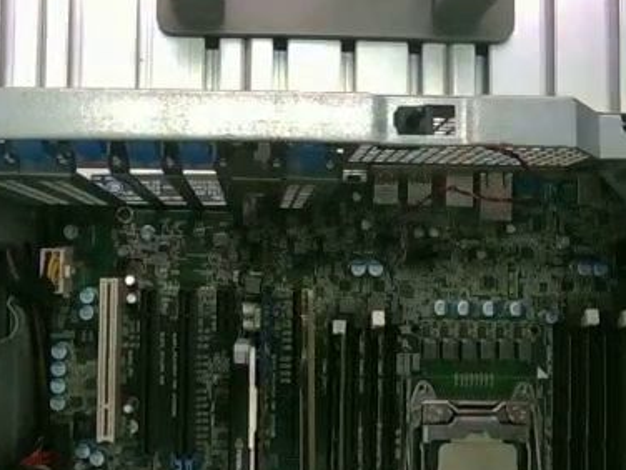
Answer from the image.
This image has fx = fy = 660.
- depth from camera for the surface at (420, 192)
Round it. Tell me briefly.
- Its depth is about 35cm.
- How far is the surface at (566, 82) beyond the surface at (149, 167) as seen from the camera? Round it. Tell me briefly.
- The surface at (566, 82) sits 15cm further back.
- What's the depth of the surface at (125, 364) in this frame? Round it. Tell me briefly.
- Somewhere near 35cm.
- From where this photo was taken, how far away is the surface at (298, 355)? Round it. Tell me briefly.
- Maybe 36cm.
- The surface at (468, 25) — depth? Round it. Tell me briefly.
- About 40cm from the camera.
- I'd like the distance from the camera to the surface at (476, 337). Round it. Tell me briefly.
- Depth: 37cm.
